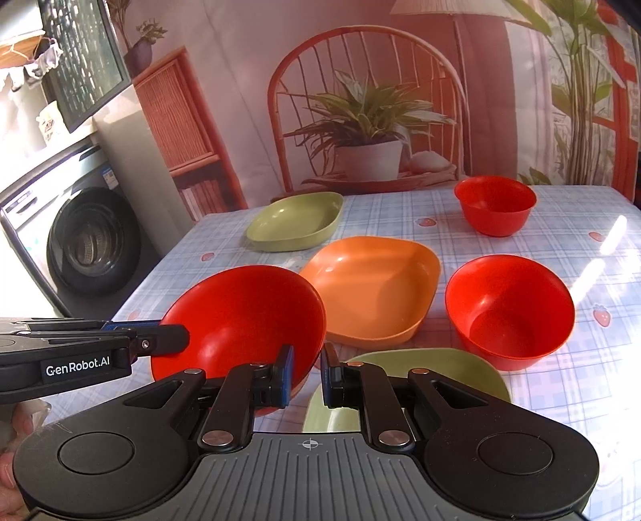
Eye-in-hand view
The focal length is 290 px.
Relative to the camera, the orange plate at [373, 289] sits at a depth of 33 cm.
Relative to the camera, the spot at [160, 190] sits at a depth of 124 cm.
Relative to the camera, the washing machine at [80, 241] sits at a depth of 107 cm.
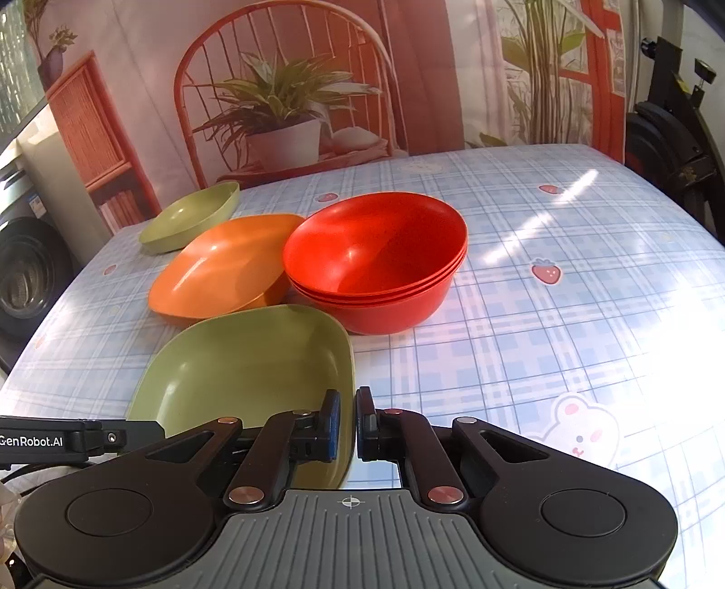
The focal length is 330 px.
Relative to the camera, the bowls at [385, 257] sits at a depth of 26 cm.
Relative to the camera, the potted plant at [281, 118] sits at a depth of 53 cm.
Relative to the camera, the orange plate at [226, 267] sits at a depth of 33 cm.
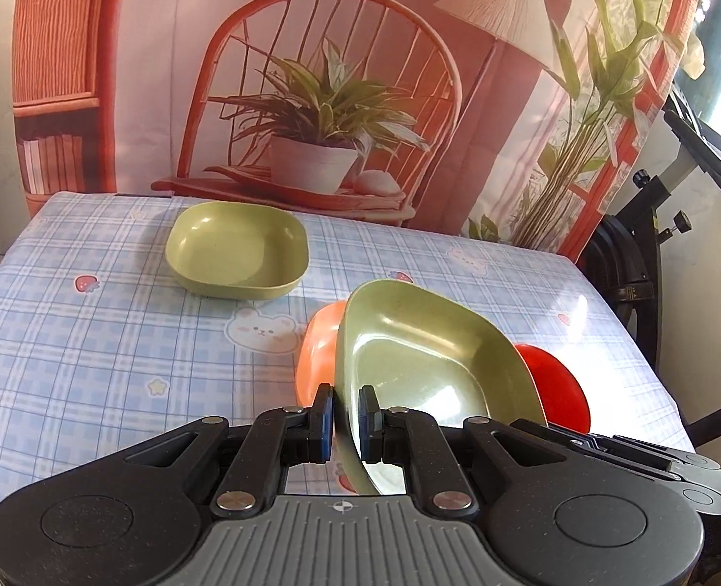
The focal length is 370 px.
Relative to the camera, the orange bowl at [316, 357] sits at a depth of 31 cm.
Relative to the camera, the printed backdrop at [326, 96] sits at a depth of 48 cm.
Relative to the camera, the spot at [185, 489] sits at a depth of 6 cm.
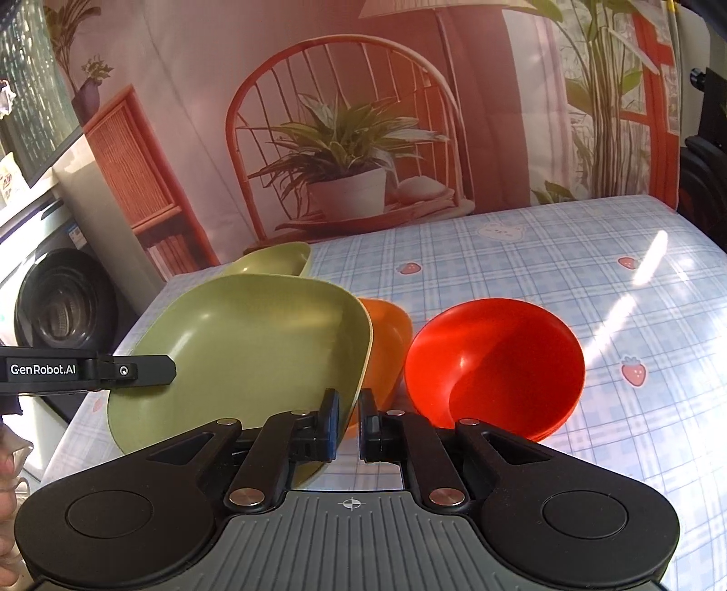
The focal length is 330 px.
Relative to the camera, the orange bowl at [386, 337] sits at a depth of 31 cm.
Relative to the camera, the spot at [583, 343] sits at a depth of 24 cm.
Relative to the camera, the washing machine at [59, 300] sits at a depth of 103 cm.
